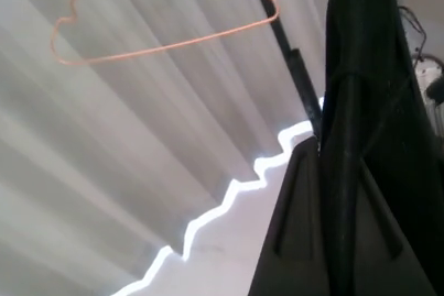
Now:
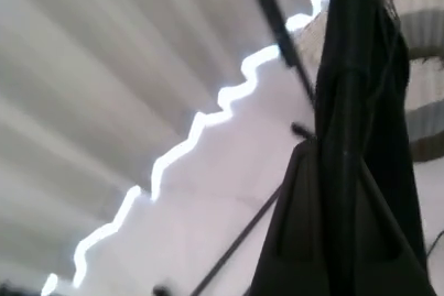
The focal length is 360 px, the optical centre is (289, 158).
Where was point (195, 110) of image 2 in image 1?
[231, 177]
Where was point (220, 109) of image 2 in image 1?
[256, 178]
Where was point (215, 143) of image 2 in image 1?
[247, 209]
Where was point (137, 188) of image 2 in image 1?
[168, 248]
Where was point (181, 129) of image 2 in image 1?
[217, 194]
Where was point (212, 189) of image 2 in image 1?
[240, 254]
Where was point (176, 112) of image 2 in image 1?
[214, 178]
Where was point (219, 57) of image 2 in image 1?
[257, 129]
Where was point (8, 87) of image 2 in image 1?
[74, 151]
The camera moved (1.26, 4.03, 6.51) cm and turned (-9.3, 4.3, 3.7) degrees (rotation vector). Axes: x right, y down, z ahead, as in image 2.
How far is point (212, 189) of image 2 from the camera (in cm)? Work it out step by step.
Match in image 1: (240, 254)
Lens distortion: small
Corrected for the turn = (240, 254) rotated by (9.3, -4.3, -3.7) degrees = (218, 198)
Shift in y = 198 - 189 = 9 px, too small to triangulate
Depth by eye ≈ 128.1 cm
